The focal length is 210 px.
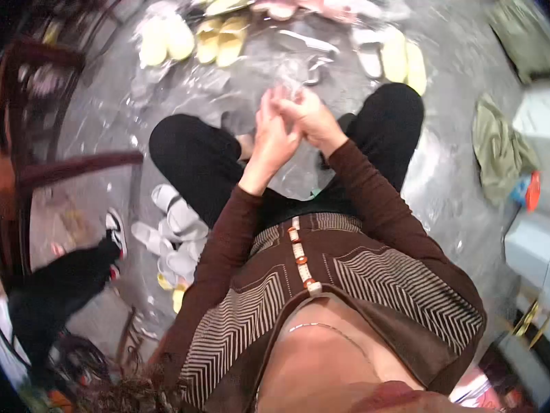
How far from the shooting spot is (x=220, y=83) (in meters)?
0.737

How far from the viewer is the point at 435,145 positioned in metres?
0.673

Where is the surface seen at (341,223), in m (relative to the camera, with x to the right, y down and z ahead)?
(0.117, 0.030, 0.359)

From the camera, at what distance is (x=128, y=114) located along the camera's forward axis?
0.766 meters

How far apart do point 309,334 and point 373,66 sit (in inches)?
37.05

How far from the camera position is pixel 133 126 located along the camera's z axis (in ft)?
2.616

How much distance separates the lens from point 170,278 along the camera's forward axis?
925 mm

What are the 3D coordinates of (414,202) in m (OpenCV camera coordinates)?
(0.530, -0.019, 0.680)

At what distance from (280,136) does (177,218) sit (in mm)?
642

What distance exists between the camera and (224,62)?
71.6cm

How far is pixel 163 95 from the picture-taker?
753 millimetres

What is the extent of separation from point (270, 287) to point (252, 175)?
0.586ft

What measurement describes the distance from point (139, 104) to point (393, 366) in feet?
3.739

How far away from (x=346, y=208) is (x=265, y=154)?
169 mm

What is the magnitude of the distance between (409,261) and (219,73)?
90.2 centimetres

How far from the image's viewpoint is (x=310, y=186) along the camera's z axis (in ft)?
2.680

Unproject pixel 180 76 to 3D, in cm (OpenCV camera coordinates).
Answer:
(-41.8, -56.3, 72.6)

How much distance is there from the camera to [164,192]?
2.794 feet
